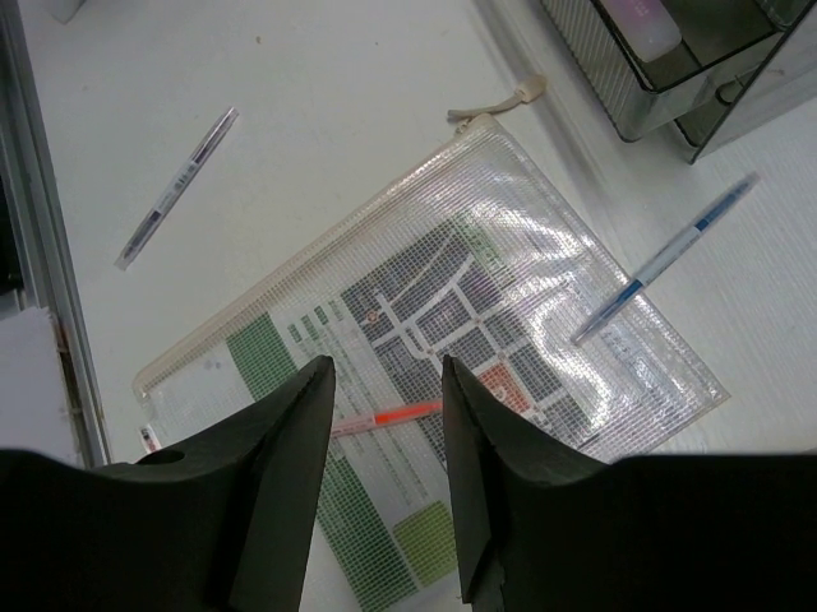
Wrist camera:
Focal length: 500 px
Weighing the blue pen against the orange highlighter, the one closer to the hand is the orange highlighter.
